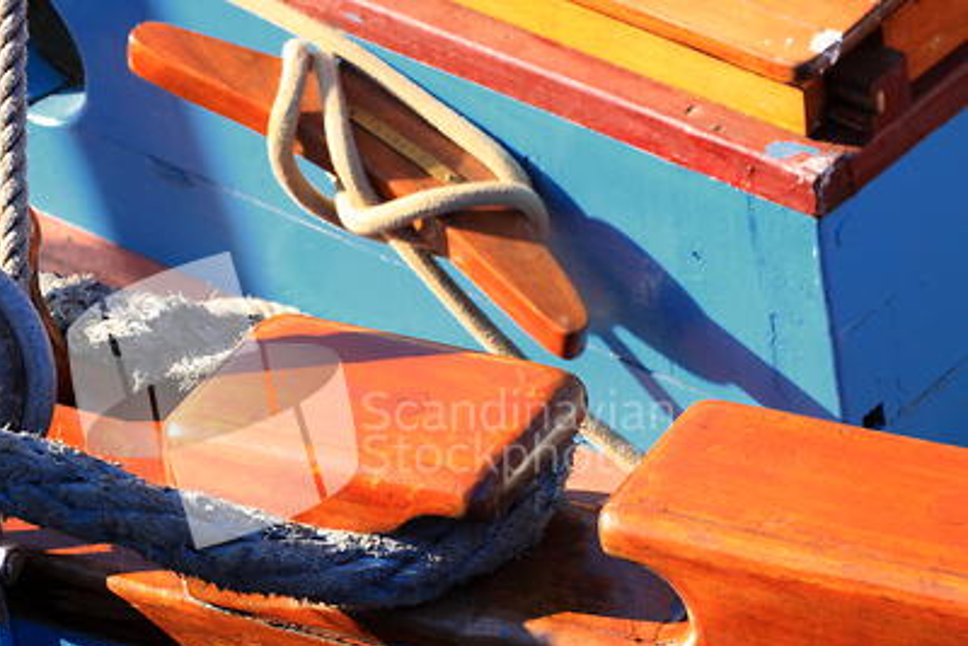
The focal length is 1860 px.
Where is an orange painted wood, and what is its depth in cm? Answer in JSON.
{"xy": [390, 172], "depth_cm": 122.7}
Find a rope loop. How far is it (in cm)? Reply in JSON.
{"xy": [349, 163], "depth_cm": 120.6}
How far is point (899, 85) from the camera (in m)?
1.108
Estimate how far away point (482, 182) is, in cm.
117.8
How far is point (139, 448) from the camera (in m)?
0.994
